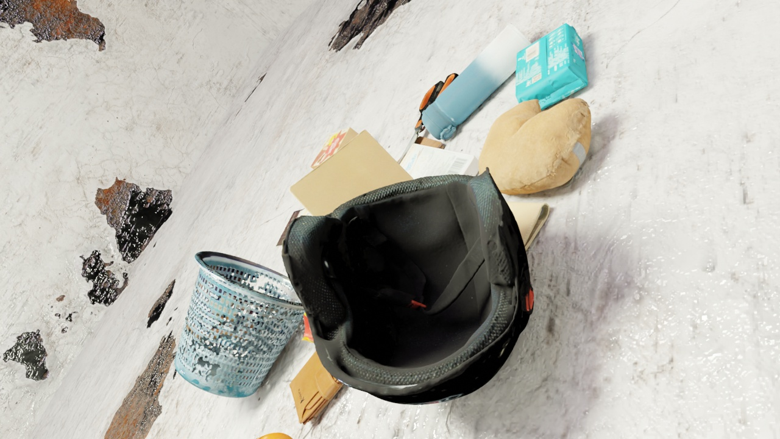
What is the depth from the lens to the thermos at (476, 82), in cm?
95.0
